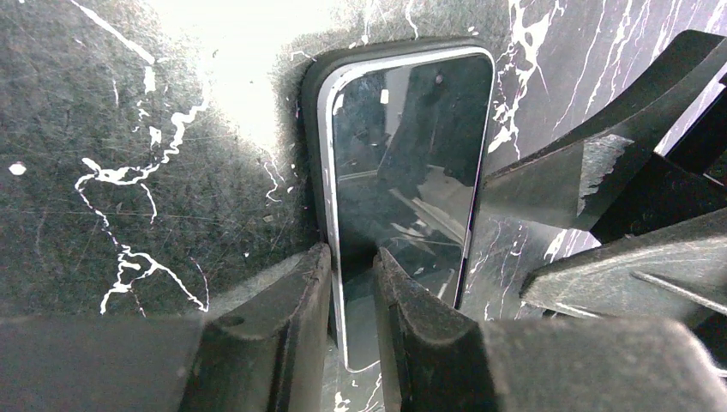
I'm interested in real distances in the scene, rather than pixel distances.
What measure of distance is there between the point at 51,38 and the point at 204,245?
0.070 metres

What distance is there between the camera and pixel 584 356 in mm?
32

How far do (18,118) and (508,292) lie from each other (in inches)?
12.24

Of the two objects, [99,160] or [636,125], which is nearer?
[99,160]

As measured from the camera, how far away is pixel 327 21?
0.384 feet

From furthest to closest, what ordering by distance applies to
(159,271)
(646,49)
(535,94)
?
(646,49)
(535,94)
(159,271)

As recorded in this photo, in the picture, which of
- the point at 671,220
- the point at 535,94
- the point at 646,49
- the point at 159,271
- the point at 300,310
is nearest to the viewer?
the point at 300,310

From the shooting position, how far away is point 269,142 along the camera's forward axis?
0.407 feet

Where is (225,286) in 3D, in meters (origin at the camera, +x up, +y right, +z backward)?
(-0.029, -0.049, -0.140)

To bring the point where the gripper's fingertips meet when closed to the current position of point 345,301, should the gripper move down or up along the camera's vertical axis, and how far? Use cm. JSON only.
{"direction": "down", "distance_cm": 2.0}

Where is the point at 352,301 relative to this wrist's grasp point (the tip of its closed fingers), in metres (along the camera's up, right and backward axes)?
(-0.021, 0.001, -0.007)

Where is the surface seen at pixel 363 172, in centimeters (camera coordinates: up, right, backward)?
(1.3, 0.2, -12.7)

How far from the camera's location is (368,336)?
0.176m

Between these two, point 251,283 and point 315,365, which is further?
point 251,283

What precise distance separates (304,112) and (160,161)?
46mm

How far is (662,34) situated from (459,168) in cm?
22.7

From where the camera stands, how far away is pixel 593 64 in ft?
0.726

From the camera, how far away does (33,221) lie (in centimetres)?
9.6

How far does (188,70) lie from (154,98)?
0.012 metres

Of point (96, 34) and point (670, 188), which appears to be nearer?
point (96, 34)

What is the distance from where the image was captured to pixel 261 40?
4.26 inches

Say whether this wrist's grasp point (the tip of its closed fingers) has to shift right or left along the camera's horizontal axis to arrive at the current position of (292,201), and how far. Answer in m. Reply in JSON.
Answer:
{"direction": "left", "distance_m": 0.022}

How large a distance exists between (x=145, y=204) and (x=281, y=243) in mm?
51

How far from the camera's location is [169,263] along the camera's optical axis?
12.3 cm

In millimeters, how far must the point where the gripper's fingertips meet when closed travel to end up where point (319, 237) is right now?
16

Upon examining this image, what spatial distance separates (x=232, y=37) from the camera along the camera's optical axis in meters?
0.103

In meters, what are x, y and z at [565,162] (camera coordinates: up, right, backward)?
(0.022, 0.096, -0.169)
